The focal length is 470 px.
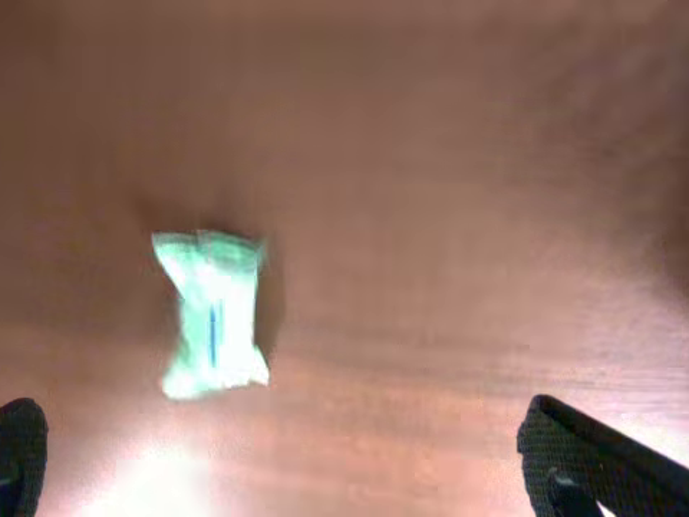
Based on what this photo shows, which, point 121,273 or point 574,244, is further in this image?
point 121,273

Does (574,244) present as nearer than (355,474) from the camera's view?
Yes

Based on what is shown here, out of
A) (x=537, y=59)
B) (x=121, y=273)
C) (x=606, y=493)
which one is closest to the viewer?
(x=606, y=493)

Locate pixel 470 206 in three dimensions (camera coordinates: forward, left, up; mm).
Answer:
(353, -92, 39)

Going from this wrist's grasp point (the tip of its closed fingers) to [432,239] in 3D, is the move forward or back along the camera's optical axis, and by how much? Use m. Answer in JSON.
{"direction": "forward", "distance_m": 0.263}

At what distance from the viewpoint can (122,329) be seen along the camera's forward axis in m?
0.39

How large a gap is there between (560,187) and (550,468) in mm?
296

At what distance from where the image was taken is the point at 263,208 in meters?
0.37

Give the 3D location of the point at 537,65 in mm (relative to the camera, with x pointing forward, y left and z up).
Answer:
(340, -135, 136)

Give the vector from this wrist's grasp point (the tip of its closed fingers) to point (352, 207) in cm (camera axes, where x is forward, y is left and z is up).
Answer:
(26.6, -1.5, 7.3)

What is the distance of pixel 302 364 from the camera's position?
0.38 metres

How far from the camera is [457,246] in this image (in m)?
0.36

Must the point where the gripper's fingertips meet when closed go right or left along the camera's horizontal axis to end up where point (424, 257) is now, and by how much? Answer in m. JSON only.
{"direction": "right", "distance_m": 0.069}

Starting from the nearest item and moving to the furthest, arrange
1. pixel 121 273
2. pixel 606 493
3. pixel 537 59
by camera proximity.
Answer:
pixel 606 493 → pixel 537 59 → pixel 121 273

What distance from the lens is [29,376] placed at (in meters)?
0.40

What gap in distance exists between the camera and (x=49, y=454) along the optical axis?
40.6cm

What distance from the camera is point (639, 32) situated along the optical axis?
1.092 feet

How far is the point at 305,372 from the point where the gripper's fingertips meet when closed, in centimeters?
28.9

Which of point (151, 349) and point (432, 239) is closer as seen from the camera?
point (432, 239)

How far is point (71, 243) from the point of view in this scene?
382 mm

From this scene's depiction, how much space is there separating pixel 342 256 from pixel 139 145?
0.620 feet

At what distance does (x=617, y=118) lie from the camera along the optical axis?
0.34 metres

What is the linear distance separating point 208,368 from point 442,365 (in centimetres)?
17.9

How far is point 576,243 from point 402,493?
23.6cm

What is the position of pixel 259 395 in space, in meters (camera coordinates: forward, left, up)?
(0.382, 0.072, -0.114)

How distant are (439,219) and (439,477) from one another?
0.672 ft

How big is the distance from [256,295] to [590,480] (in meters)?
0.32
